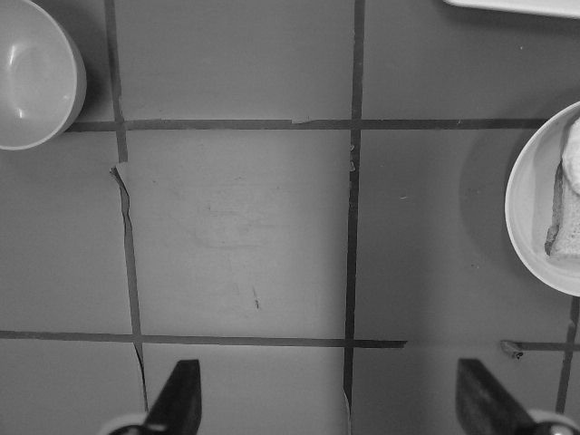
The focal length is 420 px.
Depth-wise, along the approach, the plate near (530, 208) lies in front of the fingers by 270 millimeters.
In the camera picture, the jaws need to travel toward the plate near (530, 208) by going up.
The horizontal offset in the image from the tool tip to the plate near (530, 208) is 225 millimeters to the right.
